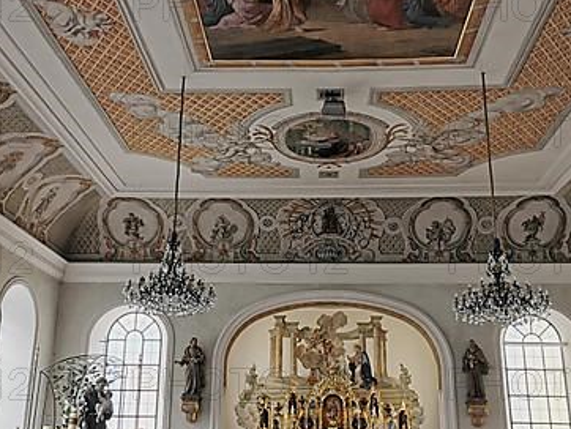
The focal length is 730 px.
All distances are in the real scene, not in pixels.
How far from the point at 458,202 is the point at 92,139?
705 centimetres

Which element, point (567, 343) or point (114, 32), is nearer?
point (114, 32)

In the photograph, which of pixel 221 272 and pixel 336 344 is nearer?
pixel 221 272

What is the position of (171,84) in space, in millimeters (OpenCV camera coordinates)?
(-1576, -1795, 10082)

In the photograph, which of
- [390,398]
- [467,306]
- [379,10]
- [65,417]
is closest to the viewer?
[379,10]

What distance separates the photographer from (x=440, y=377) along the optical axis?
47.1 ft

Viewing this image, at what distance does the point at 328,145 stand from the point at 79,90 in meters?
4.16

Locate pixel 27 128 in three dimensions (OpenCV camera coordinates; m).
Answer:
(-3.86, -1.29, 10.94)

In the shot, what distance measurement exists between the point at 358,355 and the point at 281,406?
244cm

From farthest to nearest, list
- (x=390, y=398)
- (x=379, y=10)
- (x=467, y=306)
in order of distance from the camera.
(x=390, y=398)
(x=467, y=306)
(x=379, y=10)

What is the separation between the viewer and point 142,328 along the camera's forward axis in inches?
595

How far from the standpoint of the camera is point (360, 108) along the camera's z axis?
10.7 meters

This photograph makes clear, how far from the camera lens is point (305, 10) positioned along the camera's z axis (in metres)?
8.41

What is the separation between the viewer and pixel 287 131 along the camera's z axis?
1164cm

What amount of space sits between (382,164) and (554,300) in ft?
15.5

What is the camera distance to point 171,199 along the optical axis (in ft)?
47.8

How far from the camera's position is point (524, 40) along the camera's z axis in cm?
892

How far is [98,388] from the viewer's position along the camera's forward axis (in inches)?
508

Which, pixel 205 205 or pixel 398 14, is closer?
pixel 398 14

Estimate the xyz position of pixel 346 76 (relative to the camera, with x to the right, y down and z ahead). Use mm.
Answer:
(814, -1849, 9787)

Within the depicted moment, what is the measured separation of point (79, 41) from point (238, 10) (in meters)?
2.05

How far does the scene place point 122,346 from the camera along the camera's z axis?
49.5 ft

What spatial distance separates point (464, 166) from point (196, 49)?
587 centimetres
